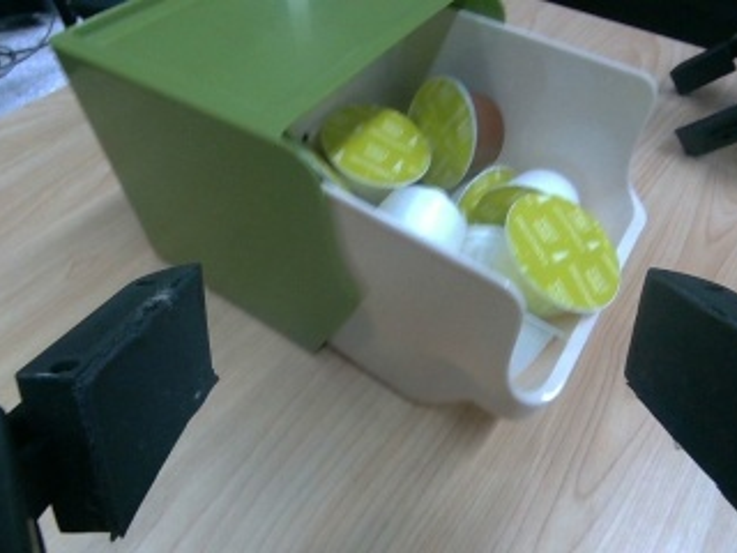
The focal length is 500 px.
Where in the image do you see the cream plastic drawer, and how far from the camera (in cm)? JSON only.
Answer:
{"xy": [438, 312], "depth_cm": 16.8}

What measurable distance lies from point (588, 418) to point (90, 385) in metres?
0.222

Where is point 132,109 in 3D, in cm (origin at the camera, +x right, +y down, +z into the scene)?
(-9.1, -6.5, 19.4)

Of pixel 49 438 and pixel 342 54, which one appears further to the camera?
pixel 342 54

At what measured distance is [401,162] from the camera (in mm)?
237

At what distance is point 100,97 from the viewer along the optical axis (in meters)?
0.204

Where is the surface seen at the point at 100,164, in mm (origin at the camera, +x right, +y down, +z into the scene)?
(-191, -80, 357)

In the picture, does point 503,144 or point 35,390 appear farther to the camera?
point 503,144

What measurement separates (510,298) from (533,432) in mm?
114

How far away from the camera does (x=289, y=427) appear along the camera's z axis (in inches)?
9.05

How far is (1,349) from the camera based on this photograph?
0.260 meters

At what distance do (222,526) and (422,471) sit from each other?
0.282 feet

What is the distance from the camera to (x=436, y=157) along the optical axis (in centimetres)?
24.6

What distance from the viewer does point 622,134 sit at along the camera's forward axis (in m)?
0.226

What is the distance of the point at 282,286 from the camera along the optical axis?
222 mm

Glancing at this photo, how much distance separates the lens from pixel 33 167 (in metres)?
0.357

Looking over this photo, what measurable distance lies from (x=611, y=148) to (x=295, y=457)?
0.203 meters

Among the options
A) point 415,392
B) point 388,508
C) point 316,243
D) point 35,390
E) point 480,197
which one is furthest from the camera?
point 480,197
